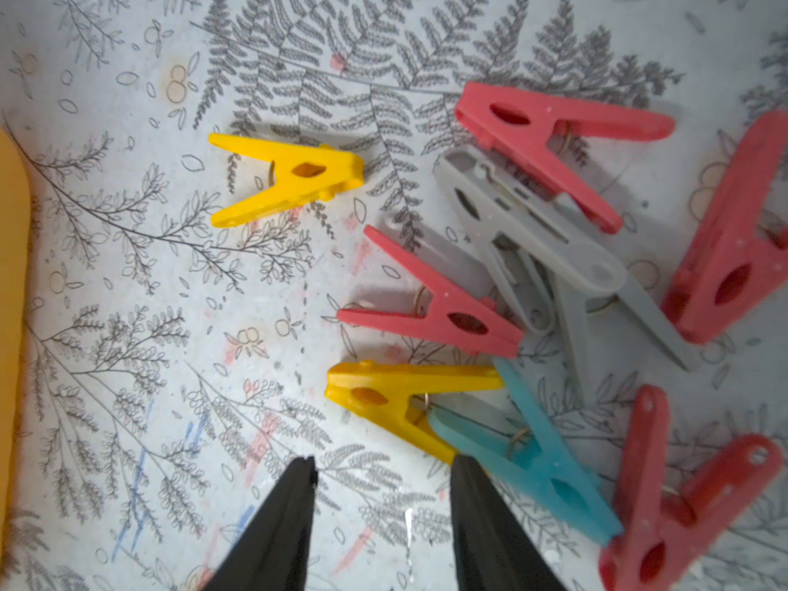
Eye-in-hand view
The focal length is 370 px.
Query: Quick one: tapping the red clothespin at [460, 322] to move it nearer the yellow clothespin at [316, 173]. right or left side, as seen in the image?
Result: right
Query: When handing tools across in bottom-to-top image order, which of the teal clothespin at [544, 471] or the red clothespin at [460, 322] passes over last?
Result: the red clothespin
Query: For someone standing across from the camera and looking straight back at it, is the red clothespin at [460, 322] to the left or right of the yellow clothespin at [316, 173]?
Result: left
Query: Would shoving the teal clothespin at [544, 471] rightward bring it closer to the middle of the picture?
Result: no
